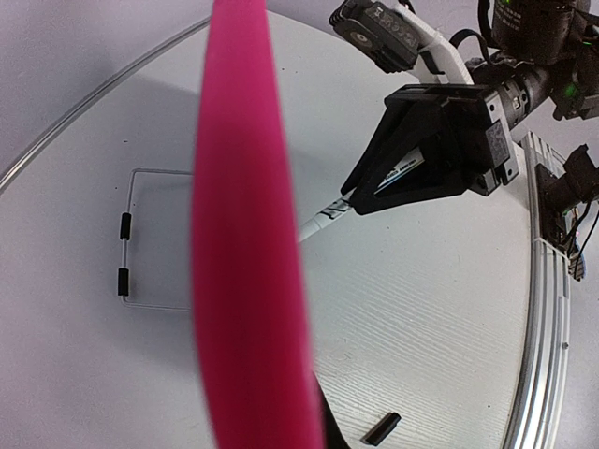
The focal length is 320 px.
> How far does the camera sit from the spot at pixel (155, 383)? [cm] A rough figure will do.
25 centimeters
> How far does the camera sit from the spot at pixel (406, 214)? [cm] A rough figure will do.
40 centimeters
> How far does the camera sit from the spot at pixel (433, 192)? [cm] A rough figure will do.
20 centimeters
